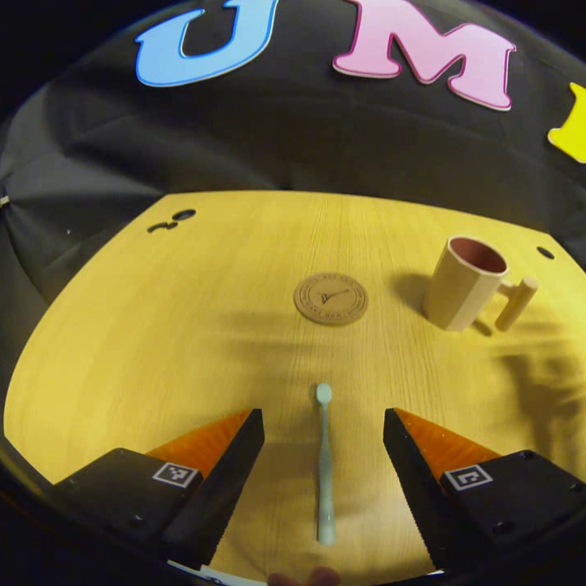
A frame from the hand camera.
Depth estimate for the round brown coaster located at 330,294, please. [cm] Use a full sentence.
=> In camera coordinates, the round brown coaster located at 330,294 has a depth of 33.0 cm.
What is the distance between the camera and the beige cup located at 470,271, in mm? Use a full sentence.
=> Looking through the camera, the beige cup located at 470,271 is about 231 mm away.
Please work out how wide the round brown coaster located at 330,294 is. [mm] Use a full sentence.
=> The round brown coaster located at 330,294 is roughly 92 mm across.
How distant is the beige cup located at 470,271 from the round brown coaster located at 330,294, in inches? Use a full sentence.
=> The vector from the round brown coaster located at 330,294 to the beige cup located at 470,271 has a length of 6.8 in.
